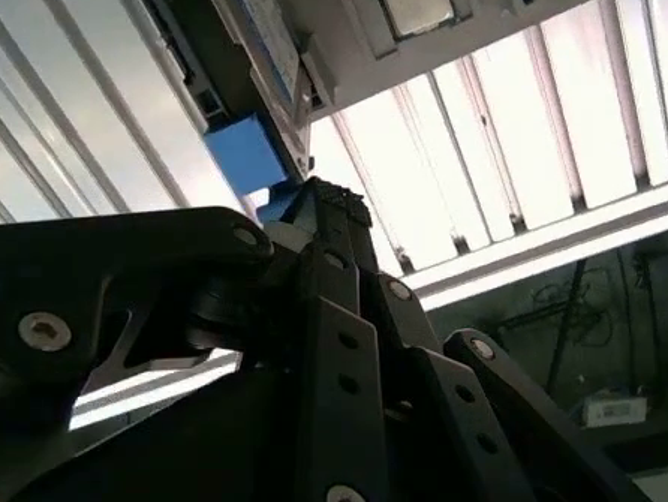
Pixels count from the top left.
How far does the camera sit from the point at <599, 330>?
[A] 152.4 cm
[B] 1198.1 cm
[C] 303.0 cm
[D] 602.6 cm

A

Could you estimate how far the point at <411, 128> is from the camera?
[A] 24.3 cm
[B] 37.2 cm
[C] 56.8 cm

B

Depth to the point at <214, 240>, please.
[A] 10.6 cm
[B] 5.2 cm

A

